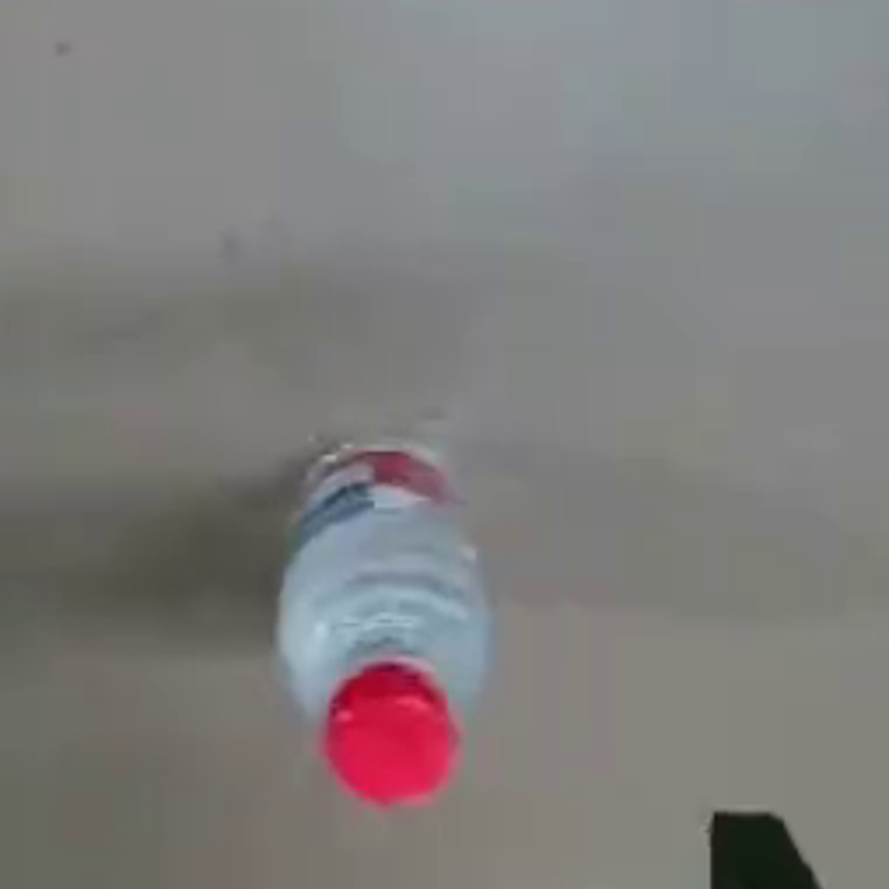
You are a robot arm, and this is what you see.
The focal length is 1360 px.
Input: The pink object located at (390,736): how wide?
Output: Approximately 34 millimeters.
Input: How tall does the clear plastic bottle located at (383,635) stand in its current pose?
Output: Approximately 192 millimeters.
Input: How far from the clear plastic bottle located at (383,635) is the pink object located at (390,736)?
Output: Approximately 38 millimeters.
